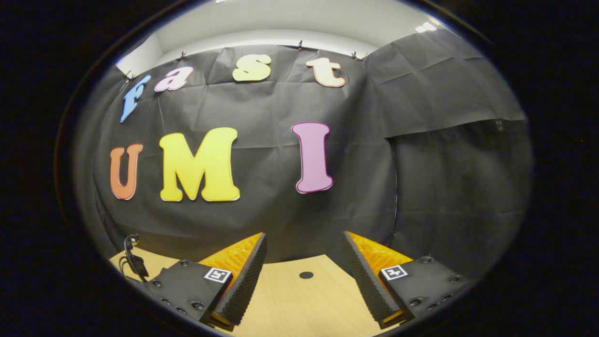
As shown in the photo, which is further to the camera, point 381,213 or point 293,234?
point 381,213

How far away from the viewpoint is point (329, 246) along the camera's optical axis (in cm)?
55.6

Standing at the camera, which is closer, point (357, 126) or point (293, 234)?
point (293, 234)

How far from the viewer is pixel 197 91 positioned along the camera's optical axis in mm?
456

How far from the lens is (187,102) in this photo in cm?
43.6

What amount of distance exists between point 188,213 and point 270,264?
1.232ft

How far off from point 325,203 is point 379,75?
0.787m

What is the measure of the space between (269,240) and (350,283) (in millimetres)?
324

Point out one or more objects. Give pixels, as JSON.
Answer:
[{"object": "table", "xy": [292, 307]}]

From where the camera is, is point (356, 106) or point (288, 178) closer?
point (288, 178)

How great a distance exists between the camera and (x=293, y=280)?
375mm

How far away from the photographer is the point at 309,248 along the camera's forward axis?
21.11 inches

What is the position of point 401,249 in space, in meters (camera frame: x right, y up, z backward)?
(0.506, -0.452, -0.535)

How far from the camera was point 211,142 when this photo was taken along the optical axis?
447 mm

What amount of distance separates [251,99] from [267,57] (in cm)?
32.9

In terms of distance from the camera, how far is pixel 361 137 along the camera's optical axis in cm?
60.6

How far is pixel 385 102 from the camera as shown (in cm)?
59.9

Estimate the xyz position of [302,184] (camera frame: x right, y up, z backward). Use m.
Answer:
(0.009, -0.060, -0.518)
